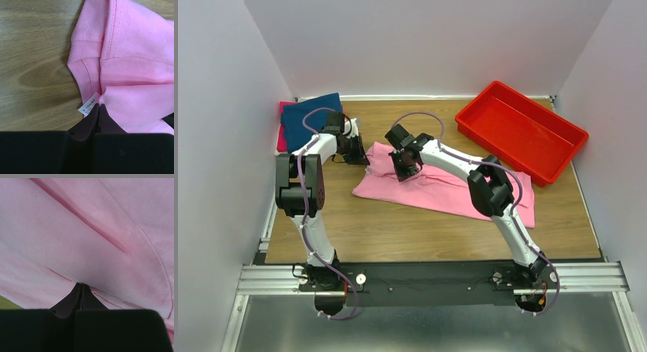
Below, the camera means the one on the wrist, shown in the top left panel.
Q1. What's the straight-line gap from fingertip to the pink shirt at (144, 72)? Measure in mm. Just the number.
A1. 72

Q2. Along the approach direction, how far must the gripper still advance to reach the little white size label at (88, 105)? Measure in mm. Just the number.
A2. 10

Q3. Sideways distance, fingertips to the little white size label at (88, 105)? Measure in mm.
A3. 14 left

